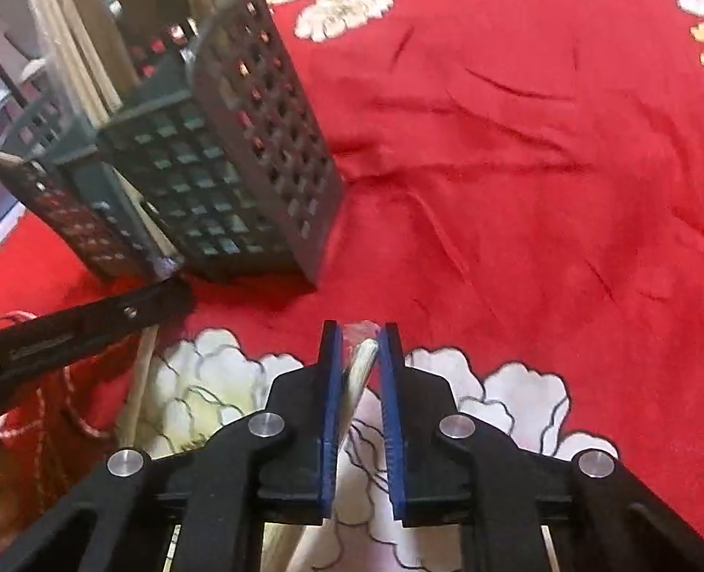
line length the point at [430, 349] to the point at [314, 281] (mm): 66
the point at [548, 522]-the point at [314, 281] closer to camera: point at [548, 522]
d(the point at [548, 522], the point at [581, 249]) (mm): 118
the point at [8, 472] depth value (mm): 198
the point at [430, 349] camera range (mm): 165
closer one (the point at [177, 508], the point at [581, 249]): point at [177, 508]
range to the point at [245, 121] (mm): 160
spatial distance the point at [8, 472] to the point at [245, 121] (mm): 248
